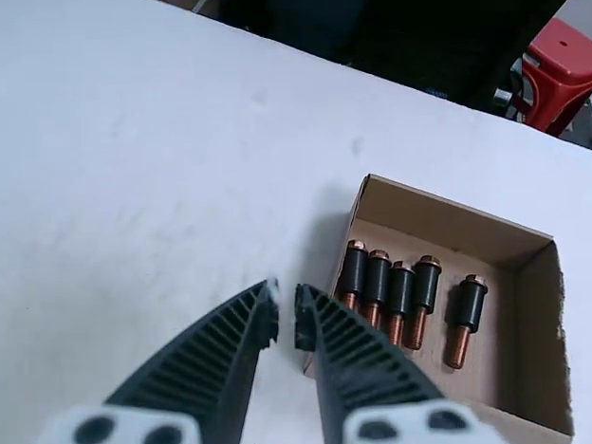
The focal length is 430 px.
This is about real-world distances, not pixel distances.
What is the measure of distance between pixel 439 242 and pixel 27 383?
31.0 cm

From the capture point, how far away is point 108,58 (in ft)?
1.477

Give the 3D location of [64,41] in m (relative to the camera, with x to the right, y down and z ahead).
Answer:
(-0.243, -0.190, 0.458)

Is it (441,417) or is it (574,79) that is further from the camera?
(574,79)

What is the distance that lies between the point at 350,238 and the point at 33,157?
272 mm

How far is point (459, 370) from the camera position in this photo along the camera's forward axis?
0.983 ft

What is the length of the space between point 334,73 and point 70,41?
0.284 m

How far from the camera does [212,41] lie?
1.616 feet

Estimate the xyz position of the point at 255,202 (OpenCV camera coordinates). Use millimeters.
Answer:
(-34, -17, 364)

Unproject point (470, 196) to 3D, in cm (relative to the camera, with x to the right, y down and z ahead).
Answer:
(16.6, -2.4, 40.4)

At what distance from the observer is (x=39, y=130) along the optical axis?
380 mm

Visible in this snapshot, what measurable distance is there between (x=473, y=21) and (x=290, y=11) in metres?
0.281

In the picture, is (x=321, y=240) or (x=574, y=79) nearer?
(x=321, y=240)

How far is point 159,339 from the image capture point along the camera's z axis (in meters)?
0.285

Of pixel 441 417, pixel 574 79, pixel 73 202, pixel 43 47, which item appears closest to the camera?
pixel 441 417

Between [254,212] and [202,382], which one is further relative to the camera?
[254,212]

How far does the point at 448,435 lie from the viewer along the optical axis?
7.2 cm

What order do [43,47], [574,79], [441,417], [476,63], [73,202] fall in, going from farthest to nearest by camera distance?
[574,79], [476,63], [43,47], [73,202], [441,417]

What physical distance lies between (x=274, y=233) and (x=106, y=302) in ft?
0.429

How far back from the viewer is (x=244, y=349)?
10.7cm

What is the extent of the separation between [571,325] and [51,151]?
1.478 ft

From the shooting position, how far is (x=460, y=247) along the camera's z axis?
1.167 feet

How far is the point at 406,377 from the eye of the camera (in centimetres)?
9.2
